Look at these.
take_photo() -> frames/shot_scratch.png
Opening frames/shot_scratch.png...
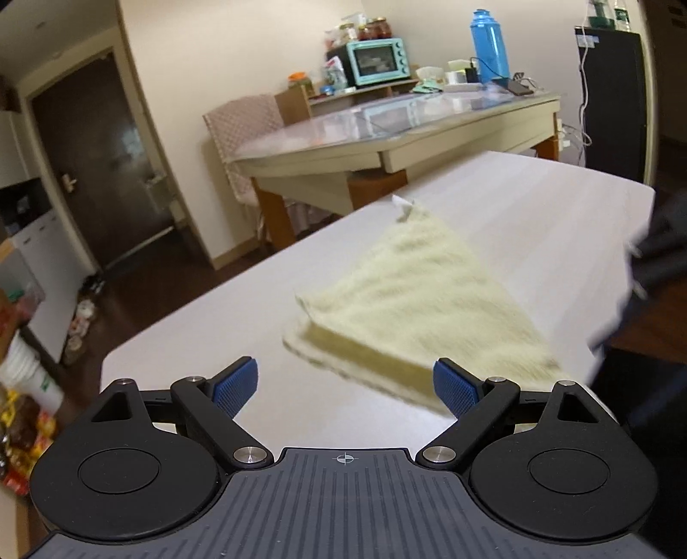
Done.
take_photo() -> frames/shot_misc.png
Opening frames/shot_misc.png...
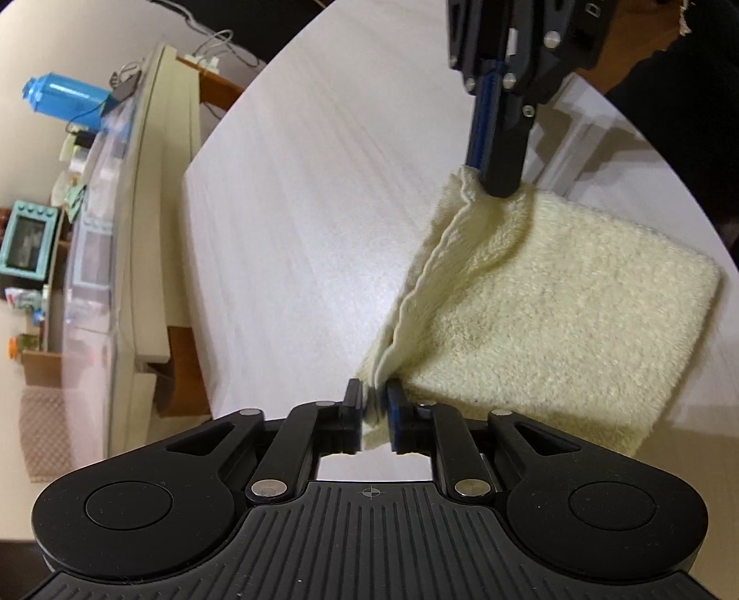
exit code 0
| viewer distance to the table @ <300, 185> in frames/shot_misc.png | 0.24 metres. |
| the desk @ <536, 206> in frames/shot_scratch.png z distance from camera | 0.37 metres. |
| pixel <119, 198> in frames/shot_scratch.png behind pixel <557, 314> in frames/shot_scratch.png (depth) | 2.26 metres. |
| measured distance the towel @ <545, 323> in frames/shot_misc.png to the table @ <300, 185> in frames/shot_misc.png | 0.19 metres. |
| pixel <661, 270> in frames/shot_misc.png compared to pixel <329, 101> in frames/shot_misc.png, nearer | Pixel <661, 270> in frames/shot_misc.png. |
